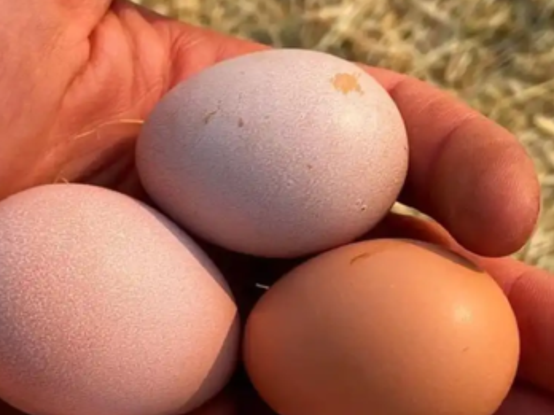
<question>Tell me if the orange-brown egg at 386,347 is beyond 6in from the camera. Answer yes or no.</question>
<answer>Yes</answer>
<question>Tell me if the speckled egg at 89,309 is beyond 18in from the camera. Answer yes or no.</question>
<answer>No</answer>
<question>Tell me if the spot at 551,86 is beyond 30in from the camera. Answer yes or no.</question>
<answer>No</answer>
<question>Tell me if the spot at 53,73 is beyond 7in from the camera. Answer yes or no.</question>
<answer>Yes</answer>
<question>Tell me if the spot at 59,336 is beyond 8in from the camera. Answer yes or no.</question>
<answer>Yes</answer>
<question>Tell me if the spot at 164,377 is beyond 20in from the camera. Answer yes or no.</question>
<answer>No</answer>
